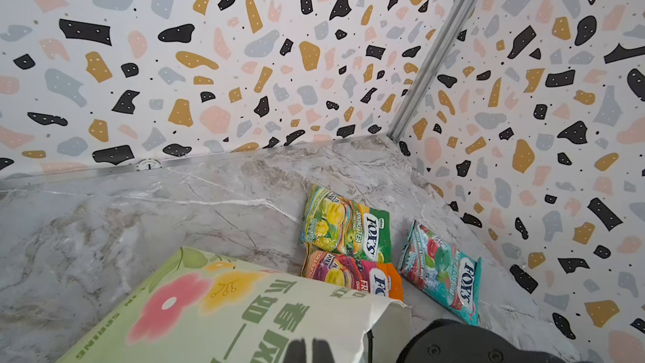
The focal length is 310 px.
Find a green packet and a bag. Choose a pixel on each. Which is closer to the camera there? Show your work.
Green packet: at (345, 227), depth ≈ 52.6 cm
Bag: at (348, 271), depth ≈ 46.7 cm
Depths: 46.7 < 52.6
Closer to the camera: bag
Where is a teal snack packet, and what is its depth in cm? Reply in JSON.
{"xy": [438, 268], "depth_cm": 52.9}
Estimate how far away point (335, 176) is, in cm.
65.4
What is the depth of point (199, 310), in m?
0.232
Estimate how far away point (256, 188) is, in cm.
56.5
